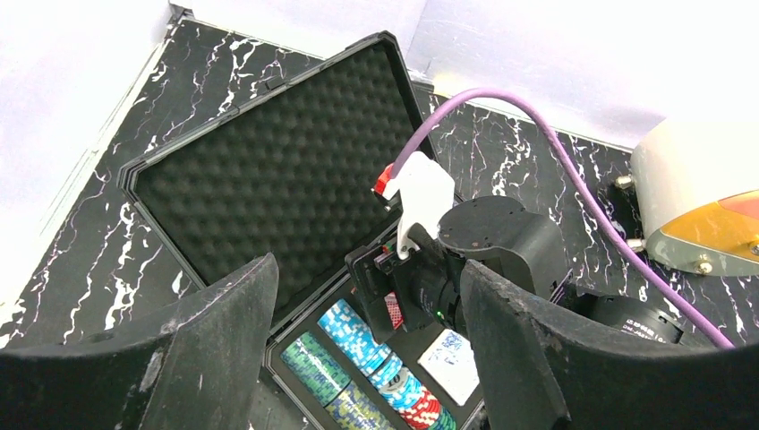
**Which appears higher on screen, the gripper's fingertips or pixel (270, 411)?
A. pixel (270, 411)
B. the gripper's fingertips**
B.

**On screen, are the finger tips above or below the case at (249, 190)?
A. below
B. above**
A.

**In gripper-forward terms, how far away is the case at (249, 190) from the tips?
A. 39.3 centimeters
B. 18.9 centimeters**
B.

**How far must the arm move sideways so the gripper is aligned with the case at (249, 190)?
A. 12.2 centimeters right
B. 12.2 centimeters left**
B.

